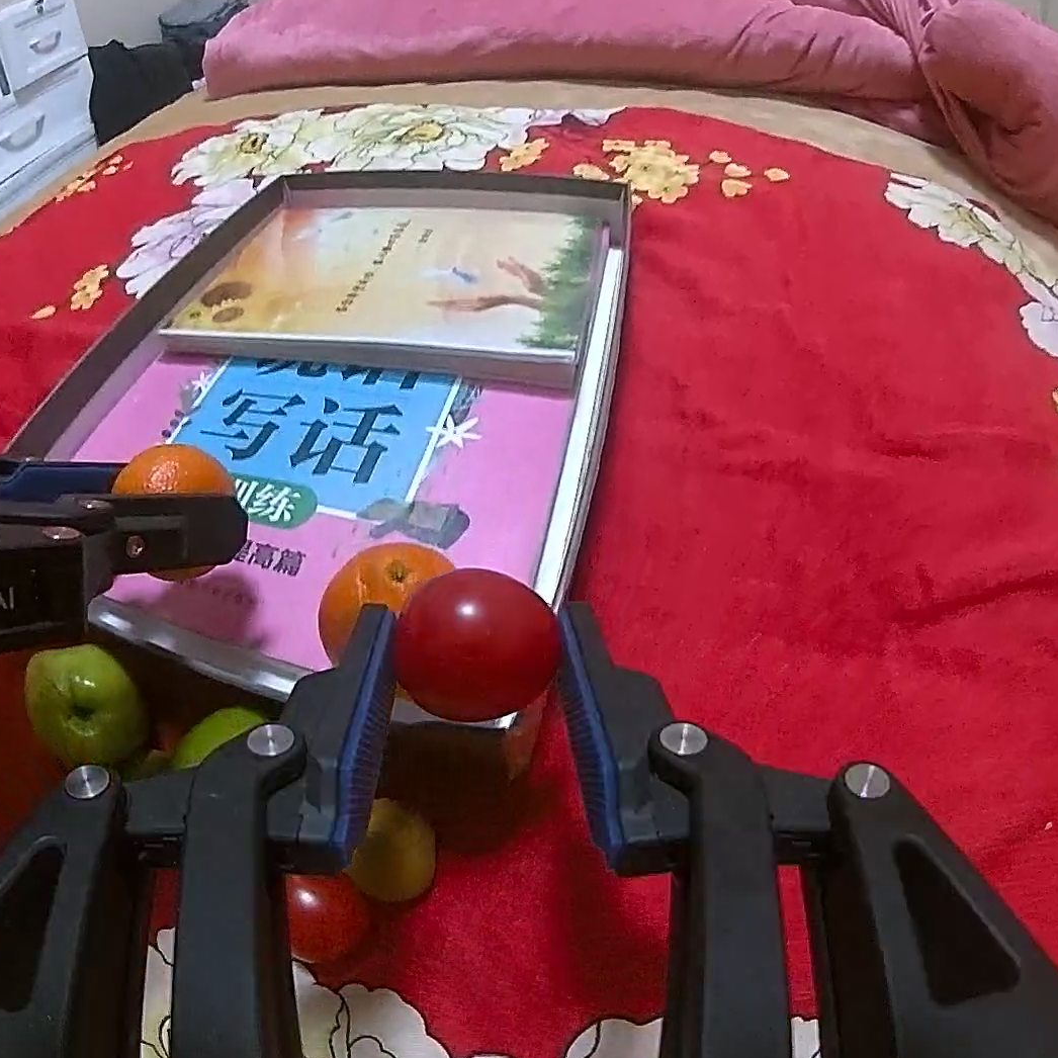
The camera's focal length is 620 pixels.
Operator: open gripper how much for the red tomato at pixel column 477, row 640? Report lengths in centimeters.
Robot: About 3.0 cm.
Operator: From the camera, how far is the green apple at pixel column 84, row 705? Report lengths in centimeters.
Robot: Close to 13.6 cm.
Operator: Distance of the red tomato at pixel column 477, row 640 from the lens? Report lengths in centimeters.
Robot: Around 10.3 cm.
